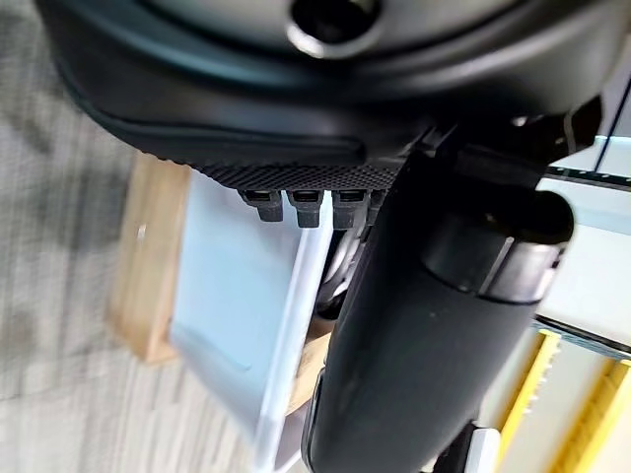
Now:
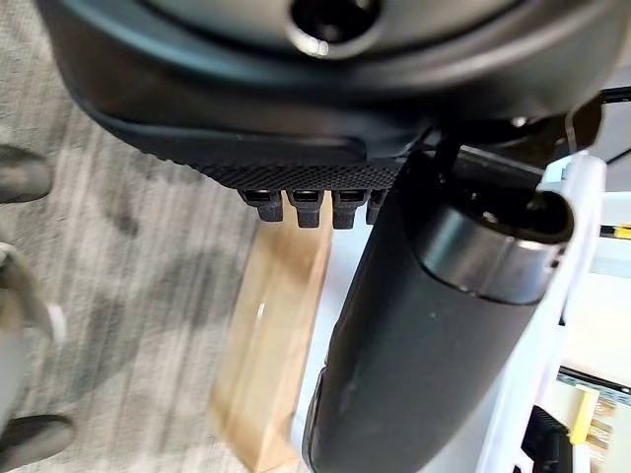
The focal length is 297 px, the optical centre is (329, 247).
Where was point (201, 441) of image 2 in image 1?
[103, 347]
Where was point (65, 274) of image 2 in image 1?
out of view
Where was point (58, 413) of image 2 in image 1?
out of view
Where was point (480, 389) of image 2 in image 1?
on the gripper
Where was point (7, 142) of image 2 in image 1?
out of view
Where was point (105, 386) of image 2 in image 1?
out of view
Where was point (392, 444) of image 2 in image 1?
on the gripper
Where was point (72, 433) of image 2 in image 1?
out of view
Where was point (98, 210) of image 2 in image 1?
out of view
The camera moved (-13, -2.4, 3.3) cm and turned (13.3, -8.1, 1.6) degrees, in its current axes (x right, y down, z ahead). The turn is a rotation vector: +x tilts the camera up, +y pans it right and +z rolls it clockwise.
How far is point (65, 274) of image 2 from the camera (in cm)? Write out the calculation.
Match in image 1: out of view, so can't triangulate
Depth ≈ 43.7 cm
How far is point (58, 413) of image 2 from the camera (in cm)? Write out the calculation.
Match in image 1: out of view, so can't triangulate
Depth ≈ 45.6 cm
